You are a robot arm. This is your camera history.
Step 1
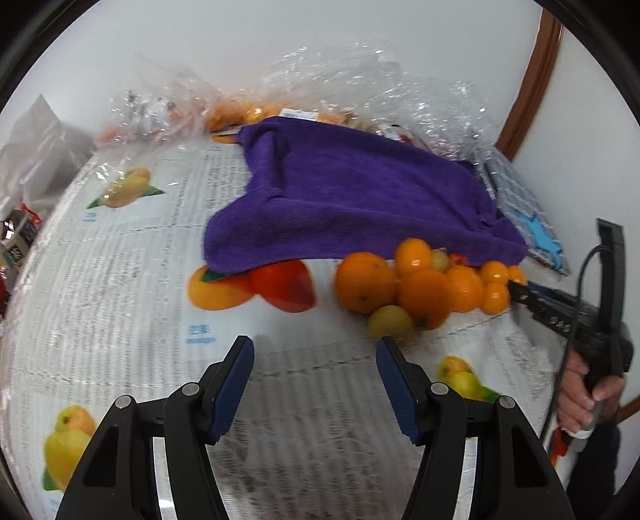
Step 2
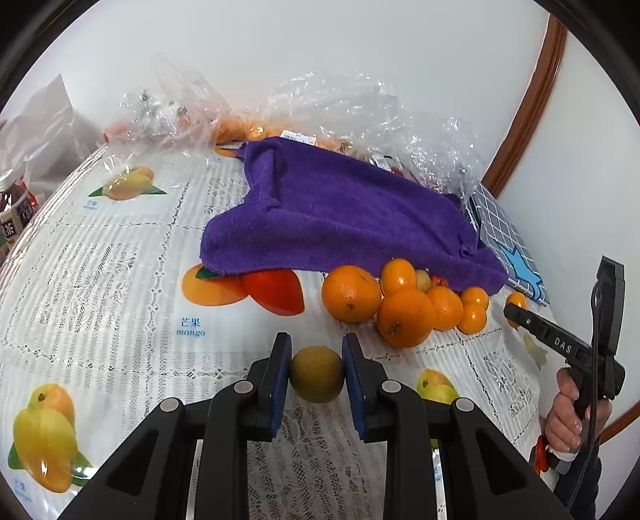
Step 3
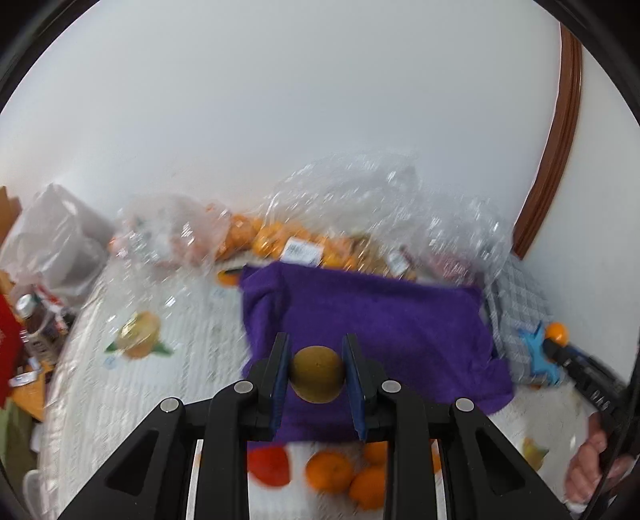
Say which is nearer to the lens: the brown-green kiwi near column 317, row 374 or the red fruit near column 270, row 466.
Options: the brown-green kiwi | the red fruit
the brown-green kiwi
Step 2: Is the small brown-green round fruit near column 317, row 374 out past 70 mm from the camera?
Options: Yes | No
Yes
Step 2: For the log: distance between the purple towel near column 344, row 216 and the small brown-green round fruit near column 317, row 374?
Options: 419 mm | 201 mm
201 mm
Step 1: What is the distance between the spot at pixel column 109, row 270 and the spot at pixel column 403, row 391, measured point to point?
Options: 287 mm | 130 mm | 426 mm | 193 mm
193 mm
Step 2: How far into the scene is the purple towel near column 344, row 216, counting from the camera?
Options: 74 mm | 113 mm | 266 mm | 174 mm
266 mm
